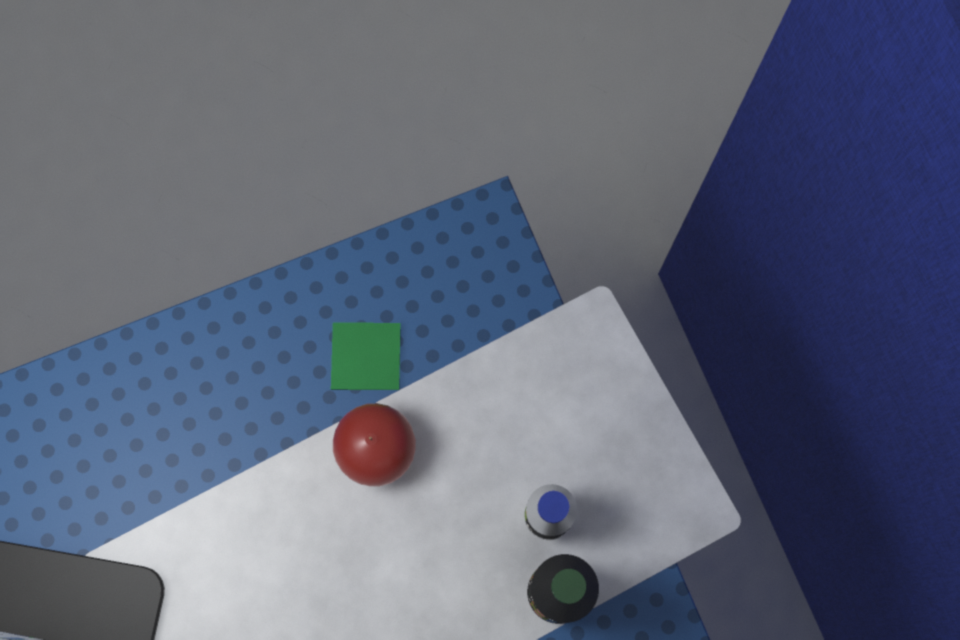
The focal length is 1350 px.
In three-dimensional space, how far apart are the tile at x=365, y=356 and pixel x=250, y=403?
~0.13 metres

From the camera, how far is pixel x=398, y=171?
~2.41 metres

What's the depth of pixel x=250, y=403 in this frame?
~1.42 metres

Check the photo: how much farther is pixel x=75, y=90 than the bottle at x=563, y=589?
~1.25 metres

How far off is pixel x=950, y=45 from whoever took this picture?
~1.07 metres

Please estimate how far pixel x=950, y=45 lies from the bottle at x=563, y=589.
~0.56 metres

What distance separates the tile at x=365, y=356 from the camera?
~1.43 metres

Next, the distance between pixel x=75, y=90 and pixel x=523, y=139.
~0.81 metres

